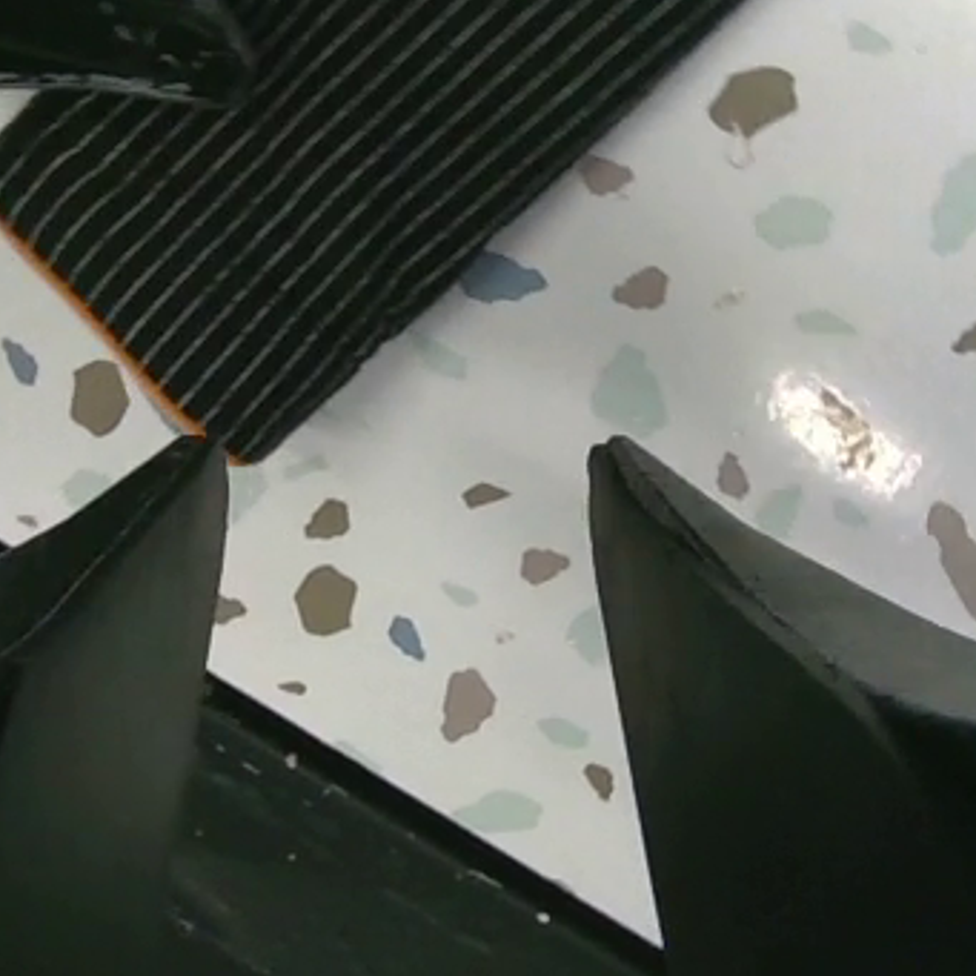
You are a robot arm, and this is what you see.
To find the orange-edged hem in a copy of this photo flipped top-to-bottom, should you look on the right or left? Left
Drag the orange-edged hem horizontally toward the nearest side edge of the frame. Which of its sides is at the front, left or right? Left
